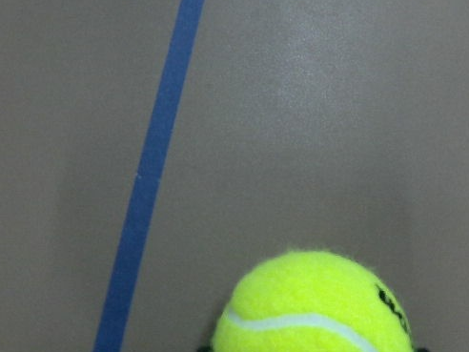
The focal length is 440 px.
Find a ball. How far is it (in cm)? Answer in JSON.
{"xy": [313, 305], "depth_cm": 13.1}
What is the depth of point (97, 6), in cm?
19.5
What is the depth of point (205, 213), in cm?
18.2
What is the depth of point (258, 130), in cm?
19.3
